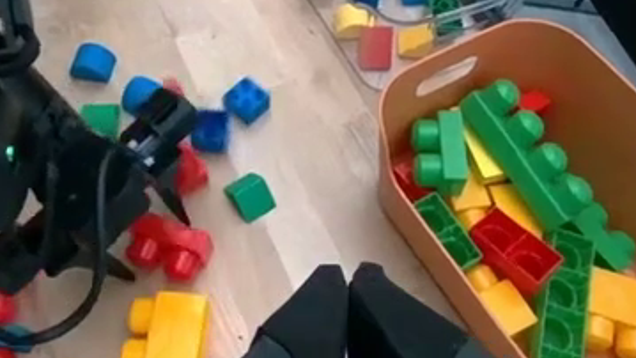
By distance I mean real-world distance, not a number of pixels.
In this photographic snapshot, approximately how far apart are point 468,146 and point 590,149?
4.02 inches

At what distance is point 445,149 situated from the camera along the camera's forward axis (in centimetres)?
45.9

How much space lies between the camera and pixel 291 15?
604 millimetres

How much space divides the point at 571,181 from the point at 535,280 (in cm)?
9.5

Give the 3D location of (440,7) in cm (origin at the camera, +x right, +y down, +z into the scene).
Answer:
(12.5, -17.6, 59.8)

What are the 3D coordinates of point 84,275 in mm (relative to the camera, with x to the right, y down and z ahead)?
(-189, 78, 452)

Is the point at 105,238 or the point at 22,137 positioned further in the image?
the point at 105,238

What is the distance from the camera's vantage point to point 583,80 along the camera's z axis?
0.46 metres

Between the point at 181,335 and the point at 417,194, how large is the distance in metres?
0.22

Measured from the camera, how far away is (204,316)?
1.378 feet

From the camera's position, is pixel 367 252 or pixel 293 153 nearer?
pixel 367 252

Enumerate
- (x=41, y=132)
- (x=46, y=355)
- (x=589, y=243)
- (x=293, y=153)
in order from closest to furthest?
1. (x=41, y=132)
2. (x=46, y=355)
3. (x=589, y=243)
4. (x=293, y=153)

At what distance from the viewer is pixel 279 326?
0.247 ft

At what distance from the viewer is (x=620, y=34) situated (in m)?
1.71

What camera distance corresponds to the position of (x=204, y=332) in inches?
16.61

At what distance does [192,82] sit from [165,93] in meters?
0.14

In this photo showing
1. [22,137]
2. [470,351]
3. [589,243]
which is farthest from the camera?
[589,243]

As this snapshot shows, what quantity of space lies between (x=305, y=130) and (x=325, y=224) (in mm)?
97

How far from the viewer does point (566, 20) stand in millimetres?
1766

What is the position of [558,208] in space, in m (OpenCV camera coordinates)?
(0.188, 0.023, 0.457)

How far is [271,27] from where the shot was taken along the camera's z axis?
594 mm

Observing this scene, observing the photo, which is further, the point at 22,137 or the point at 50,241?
the point at 50,241

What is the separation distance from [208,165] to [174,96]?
4.44 inches
